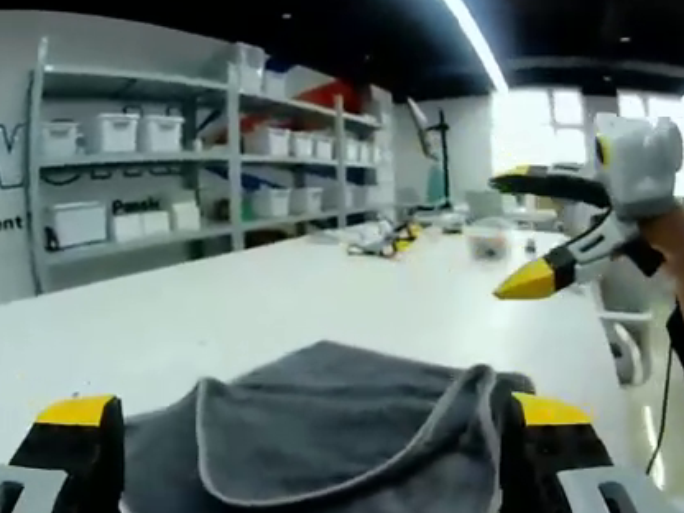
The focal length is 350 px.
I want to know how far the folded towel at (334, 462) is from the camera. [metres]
Depth: 0.25 metres.

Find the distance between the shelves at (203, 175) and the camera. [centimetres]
I'd say 295 centimetres.

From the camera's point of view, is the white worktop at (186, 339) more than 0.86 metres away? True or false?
false

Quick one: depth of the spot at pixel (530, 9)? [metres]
The camera is 2.68 metres from the spot at pixel (530, 9).

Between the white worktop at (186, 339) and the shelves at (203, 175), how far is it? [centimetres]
Roughly 277 centimetres.

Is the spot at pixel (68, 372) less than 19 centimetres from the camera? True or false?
false

